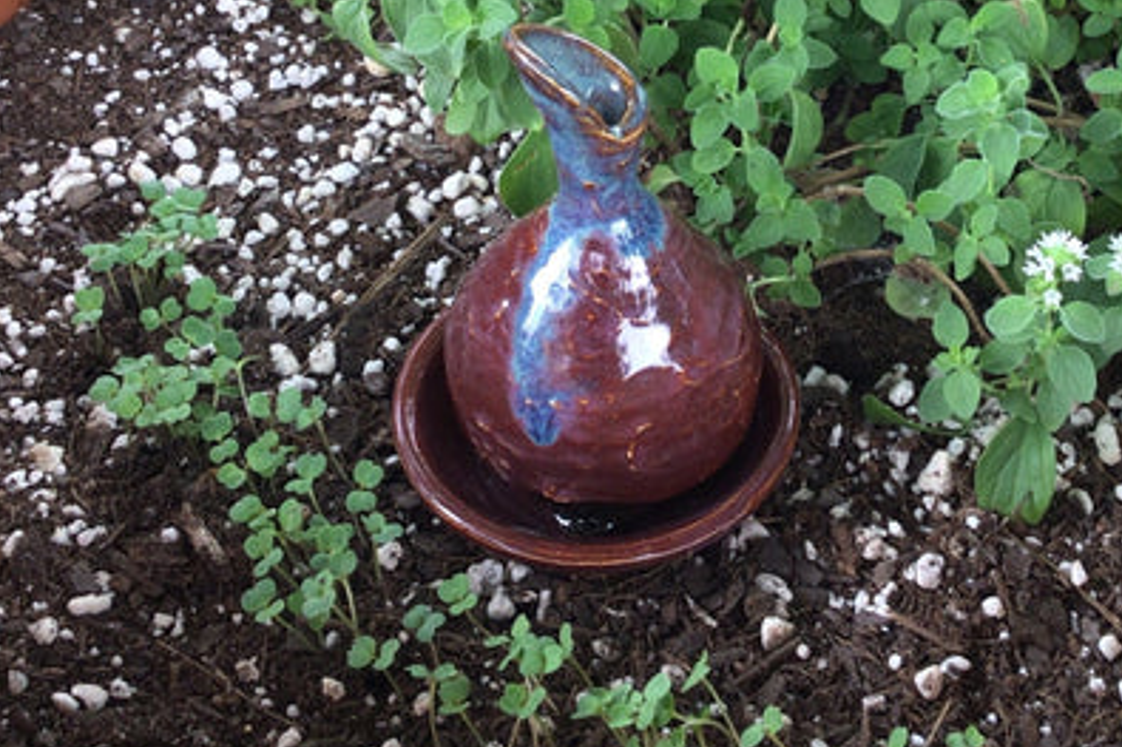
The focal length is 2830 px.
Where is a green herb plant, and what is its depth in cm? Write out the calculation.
Position in the image: (674, 734)
Opposite edges: (575, 714), (776, 742)
Apparent span = √((776 − 575)² + (742 − 714)²) = 203 px
Physical span ≈ 5.6 cm
Depth = focal length × physical span ÷ apparent span = 2830 × 5.6 ÷ 203 = 78.1 cm
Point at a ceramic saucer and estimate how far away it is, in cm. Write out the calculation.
Position in the image: (580, 529)
Opposite edges: (401, 464), (768, 489)
Apparent span = √((768 − 401)² + (489 − 464)²) = 368 px
Physical span ≈ 11.2 cm
Depth = focal length × physical span ÷ apparent span = 2830 × 11.2 ÷ 368 = 86.1 cm
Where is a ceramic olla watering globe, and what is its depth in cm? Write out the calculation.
Position in the image: (595, 356)
Opposite edges: (578, 38), (600, 566)
Apparent span = √((600 − 578)² + (566 − 38)²) = 528 px
Physical span ≈ 15.4 cm
Depth = focal length × physical span ÷ apparent span = 2830 × 15.4 ÷ 528 = 82.5 cm
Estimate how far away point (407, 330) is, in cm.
92.8
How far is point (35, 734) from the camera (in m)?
0.79
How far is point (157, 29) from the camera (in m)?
1.02
